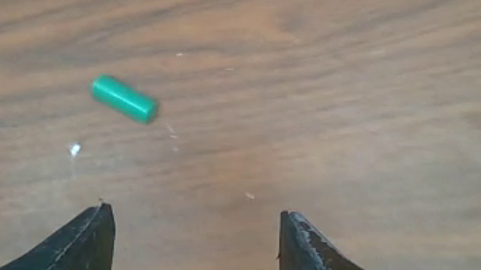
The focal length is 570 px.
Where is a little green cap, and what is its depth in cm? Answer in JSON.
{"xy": [125, 98], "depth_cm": 27.3}
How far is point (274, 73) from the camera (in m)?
0.277
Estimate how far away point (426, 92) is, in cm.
27.3
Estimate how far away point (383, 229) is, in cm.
27.0
